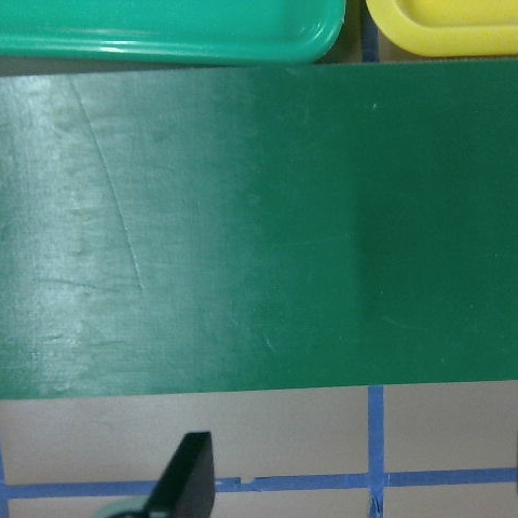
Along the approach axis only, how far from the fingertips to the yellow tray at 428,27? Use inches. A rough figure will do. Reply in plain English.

5 inches forward.

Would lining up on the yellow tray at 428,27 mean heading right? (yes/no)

yes

